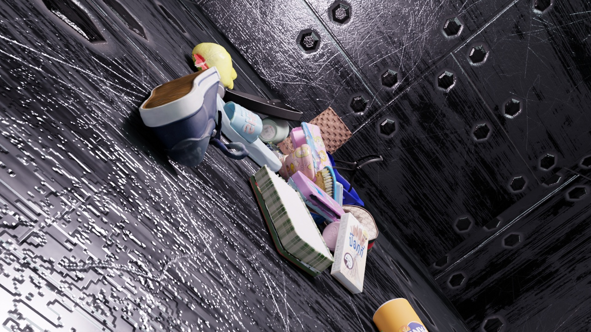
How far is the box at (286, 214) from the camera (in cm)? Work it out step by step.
Edges: (260, 168), (316, 275)
Actual size across the line of sight ≈ 21.5 cm
Apparent size = sqrt((316 - 260)^2 + (275 - 168)^2) = 121 px
Focal length ≈ 420 px
Distance = focal length * actual size / apparent size = 420 * 21.5 / 121 = 74.6 cm
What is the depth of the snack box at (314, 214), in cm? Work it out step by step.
Edges: (289, 179), (322, 223)
Actual size across the line of sight ≈ 13.0 cm
Apparent size = sqrt((322 - 289)^2 + (223 - 179)^2) = 55 px
Distance = focal length * actual size / apparent size = 420 * 13.0 / 55 = 99.3 cm
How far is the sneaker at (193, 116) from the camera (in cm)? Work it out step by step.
Edges: (204, 69), (237, 159)
Actual size across the line of sight ≈ 14.7 cm
Apparent size = sqrt((237 - 204)^2 + (159 - 69)^2) = 96 px
Distance = focal length * actual size / apparent size = 420 * 14.7 / 96 = 64.3 cm
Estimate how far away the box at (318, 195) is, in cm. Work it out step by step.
Edges: (290, 177), (340, 219)
Actual size across the line of sight ≈ 14.7 cm
Apparent size = sqrt((340 - 290)^2 + (219 - 177)^2) = 65 px
Distance = focal length * actual size / apparent size = 420 * 14.7 / 65 = 95.0 cm
